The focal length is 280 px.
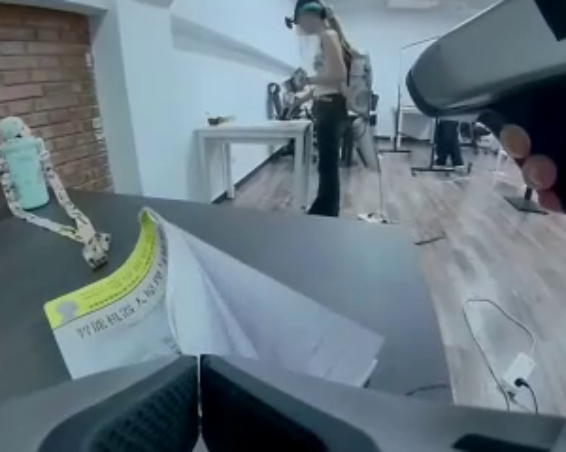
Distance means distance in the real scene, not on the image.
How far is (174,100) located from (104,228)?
1328mm

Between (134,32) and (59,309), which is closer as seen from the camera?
(59,309)

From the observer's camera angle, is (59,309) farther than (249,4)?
No

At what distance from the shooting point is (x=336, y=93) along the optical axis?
1.946 meters

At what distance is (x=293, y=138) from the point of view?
80.07 inches

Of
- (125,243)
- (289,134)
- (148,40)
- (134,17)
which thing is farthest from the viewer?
(289,134)

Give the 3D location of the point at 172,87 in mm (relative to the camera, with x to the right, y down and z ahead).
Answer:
(-602, -814, 1465)

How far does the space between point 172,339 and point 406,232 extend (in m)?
0.410

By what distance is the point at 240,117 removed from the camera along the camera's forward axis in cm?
308.8

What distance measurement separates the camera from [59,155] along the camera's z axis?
3.231 ft

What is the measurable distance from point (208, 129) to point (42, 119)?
54.37 inches

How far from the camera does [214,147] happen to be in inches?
96.24

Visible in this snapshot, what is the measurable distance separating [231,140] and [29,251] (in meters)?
1.997

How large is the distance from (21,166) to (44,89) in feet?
2.274

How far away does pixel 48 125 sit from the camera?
35.40 inches

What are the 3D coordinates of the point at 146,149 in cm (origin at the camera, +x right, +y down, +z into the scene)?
(-68.2, -39.7, 131.4)

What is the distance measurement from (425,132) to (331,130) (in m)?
4.506

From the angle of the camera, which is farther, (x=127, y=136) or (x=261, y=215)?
(x=127, y=136)

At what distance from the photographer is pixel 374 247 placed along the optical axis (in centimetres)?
44.1

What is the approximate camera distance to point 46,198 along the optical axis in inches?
21.62

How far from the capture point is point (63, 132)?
0.983m

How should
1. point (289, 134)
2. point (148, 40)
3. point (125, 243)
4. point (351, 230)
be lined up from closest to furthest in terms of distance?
point (125, 243)
point (351, 230)
point (148, 40)
point (289, 134)

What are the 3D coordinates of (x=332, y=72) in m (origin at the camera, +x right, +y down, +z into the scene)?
(0.385, -1.043, 1.891)
